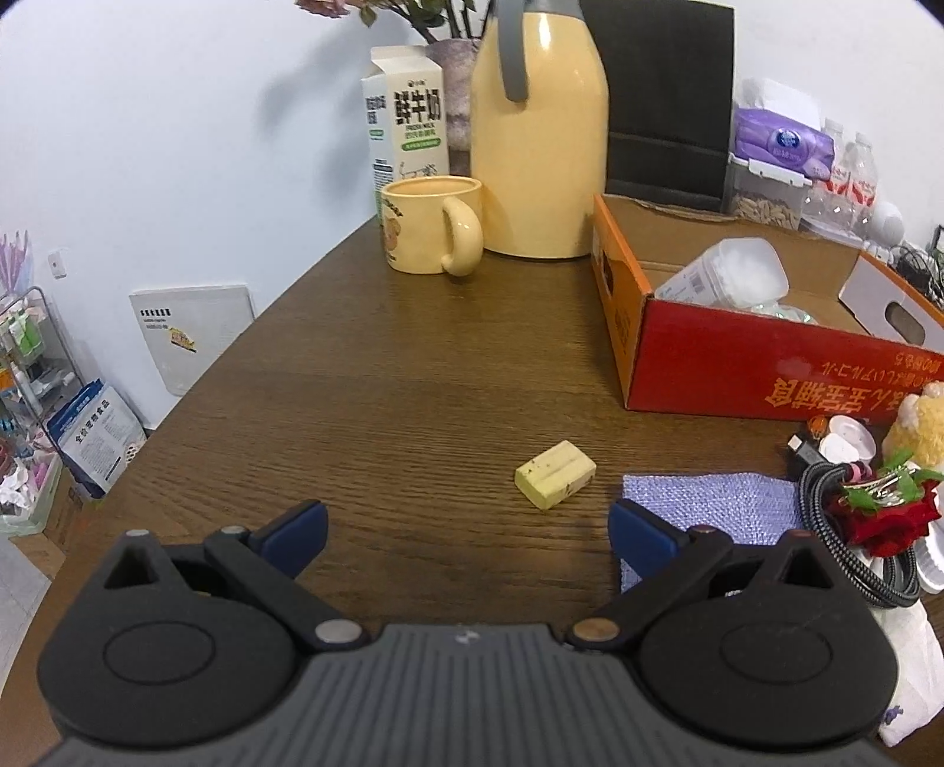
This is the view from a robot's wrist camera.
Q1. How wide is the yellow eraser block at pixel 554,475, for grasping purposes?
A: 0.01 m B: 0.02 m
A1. B

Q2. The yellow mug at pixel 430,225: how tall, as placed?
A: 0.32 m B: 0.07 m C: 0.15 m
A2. B

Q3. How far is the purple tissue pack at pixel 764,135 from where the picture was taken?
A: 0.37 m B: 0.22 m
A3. A

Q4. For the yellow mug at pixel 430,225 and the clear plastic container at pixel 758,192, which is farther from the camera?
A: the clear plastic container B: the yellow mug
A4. A

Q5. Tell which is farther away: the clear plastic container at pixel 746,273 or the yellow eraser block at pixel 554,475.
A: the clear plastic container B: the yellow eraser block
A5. A

